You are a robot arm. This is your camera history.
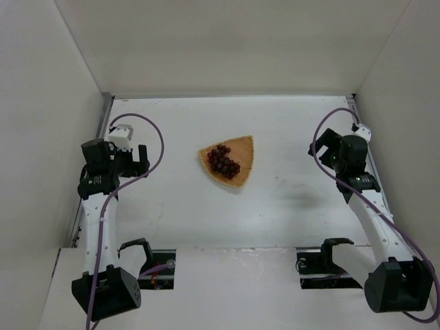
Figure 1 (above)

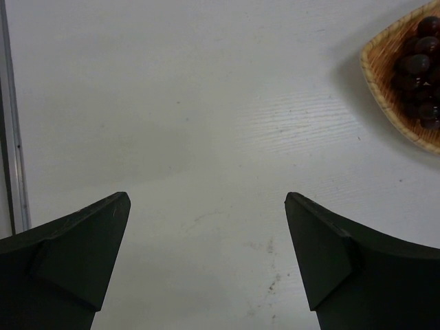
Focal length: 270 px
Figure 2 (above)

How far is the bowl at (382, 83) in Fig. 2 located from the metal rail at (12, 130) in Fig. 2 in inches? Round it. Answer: 18 inches
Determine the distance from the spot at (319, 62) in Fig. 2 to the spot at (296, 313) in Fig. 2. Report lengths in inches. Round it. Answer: 12 inches
